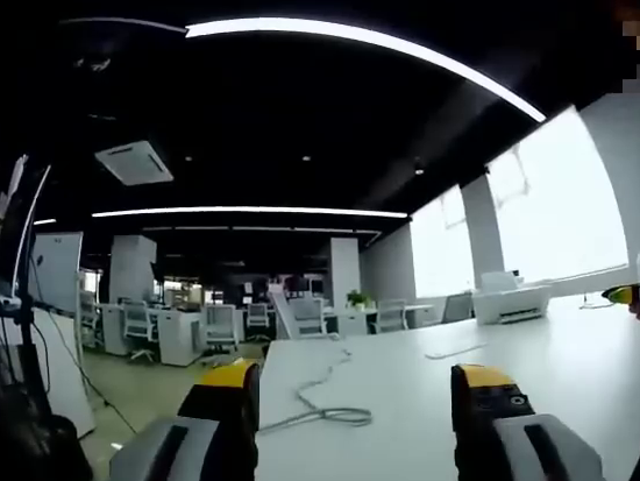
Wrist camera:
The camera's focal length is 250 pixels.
Is it the spot at column 521, row 135 or the white printer at column 509, row 305 that's closer to the camera?
the white printer at column 509, row 305
What's the depth of the spot at column 350, row 318 in this frame?
3.2 m
Report the depth value at the spot at column 520, row 202.
2.2 m
In this picture, how far from the camera is the spot at column 503, row 158?
2.5 m
Can you tell me which is farther away, the spot at column 424, row 56 or the spot at column 464, row 306?
the spot at column 464, row 306
I want to know how far the spot at column 424, row 56 is from the white printer at column 509, row 305.
1.8 m
Is the spot at column 155, row 318 less than 6 m from the camera? True or false?
true
